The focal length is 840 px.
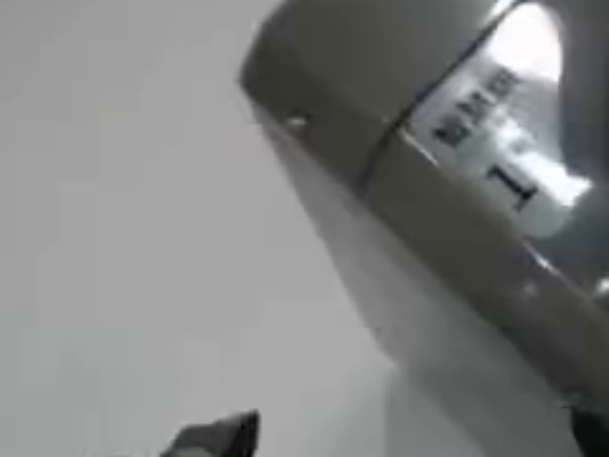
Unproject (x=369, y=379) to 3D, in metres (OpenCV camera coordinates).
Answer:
(0.094, 0.213, 1.178)

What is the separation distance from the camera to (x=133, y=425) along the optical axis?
48.08 inches

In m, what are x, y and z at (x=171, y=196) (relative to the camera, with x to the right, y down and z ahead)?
(-0.213, -0.052, 1.390)

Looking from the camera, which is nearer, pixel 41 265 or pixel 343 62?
pixel 343 62

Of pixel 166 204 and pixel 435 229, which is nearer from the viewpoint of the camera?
pixel 435 229

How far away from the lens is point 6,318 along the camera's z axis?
134.9 centimetres

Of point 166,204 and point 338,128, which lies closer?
point 338,128

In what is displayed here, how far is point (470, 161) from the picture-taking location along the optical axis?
495mm

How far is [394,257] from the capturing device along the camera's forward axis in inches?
23.17

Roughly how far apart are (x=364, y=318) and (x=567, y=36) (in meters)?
0.68

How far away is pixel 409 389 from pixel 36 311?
1.968 ft

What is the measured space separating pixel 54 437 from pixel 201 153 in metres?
0.50

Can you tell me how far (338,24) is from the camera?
562 millimetres

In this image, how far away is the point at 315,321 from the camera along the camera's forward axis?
1.24m

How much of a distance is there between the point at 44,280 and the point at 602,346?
3.543ft

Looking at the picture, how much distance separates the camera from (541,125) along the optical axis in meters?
0.49

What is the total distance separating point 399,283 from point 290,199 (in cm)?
69.9

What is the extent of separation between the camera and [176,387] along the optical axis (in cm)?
123.7

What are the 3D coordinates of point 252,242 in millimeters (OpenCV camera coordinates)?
(-77, 22, 1319)

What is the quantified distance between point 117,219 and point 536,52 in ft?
3.26

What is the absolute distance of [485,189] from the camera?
0.49 m
